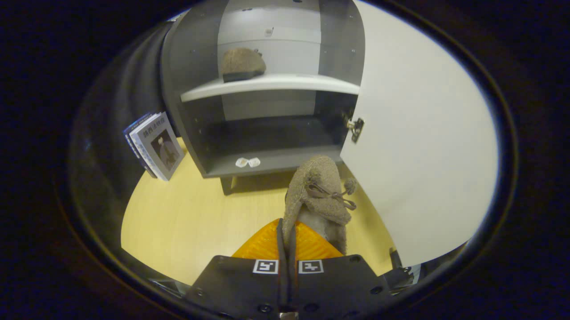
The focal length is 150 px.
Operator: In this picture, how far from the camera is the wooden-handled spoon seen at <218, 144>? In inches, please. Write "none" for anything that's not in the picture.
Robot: none
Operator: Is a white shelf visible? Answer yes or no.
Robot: Yes
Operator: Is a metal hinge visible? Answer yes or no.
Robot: Yes
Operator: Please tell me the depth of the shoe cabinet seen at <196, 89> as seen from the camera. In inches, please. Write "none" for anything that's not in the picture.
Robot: 7.2
